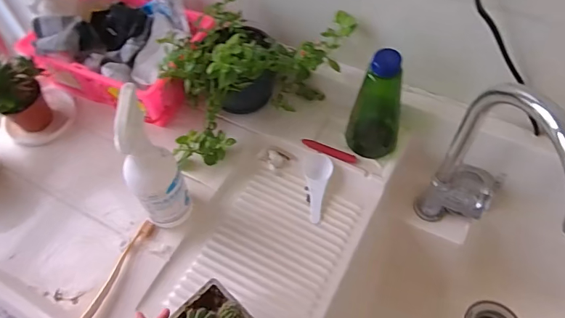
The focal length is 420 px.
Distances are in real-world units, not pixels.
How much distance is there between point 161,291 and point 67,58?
0.443 meters

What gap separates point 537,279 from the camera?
774 millimetres

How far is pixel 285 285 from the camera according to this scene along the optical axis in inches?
24.00

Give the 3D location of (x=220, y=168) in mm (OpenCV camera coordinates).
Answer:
(-106, 16, 711)

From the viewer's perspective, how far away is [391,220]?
2.580ft

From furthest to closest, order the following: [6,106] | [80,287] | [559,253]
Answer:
[559,253], [6,106], [80,287]

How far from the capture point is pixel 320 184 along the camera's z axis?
2.243 ft

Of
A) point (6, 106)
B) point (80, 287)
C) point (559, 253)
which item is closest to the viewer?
point (80, 287)

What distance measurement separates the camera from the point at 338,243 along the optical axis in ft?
2.097

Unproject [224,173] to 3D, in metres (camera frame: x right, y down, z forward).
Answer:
(-0.099, 0.024, 0.706)

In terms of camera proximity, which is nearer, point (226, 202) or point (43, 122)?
point (226, 202)

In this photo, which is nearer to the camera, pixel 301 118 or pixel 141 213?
pixel 141 213

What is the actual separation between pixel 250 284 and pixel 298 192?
0.168 meters

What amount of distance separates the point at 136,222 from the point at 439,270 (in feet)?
1.868

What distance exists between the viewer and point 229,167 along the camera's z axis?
2.328 feet

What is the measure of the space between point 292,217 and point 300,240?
1.62 inches

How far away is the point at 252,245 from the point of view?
0.647m

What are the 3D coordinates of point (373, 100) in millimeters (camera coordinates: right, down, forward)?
(137, -88, 628)

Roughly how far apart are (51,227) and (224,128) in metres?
0.577

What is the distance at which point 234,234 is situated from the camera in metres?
0.653

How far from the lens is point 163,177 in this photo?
54.6cm

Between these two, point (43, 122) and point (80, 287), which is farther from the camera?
point (43, 122)

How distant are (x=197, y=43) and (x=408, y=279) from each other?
0.588m
